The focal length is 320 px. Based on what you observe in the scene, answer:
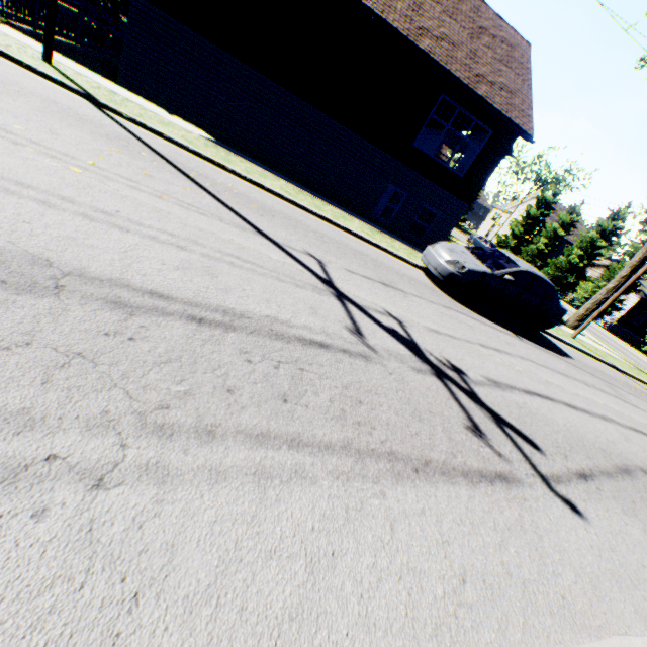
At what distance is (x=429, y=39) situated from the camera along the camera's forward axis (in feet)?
40.9

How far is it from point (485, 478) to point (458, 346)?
303 centimetres

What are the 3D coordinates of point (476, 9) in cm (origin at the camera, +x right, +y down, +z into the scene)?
(711, -1456, 1501)

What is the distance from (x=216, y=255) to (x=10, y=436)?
280 centimetres

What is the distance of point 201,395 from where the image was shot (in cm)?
214

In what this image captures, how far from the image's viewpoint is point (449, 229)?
16.2m

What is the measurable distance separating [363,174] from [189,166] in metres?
9.59

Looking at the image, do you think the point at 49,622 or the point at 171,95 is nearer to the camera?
the point at 49,622

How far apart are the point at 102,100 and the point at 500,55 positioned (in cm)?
1684

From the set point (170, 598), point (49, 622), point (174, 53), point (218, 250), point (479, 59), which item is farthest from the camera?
point (479, 59)

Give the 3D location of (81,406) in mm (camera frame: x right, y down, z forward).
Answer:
(-1277, 440, 1706)

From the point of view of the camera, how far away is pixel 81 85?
7.30m

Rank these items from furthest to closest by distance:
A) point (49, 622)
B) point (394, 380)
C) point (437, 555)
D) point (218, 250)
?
1. point (218, 250)
2. point (394, 380)
3. point (437, 555)
4. point (49, 622)

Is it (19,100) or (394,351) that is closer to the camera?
(394,351)

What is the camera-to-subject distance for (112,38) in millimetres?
15023

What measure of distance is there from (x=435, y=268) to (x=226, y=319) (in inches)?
288

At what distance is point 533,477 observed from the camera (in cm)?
339

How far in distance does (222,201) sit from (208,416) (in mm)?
4798

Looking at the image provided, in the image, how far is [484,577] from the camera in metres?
2.08

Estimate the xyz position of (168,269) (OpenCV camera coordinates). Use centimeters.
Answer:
(-151, -53, 315)

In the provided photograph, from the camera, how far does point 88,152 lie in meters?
4.61

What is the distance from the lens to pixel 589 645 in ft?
6.82

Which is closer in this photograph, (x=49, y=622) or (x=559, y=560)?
(x=49, y=622)
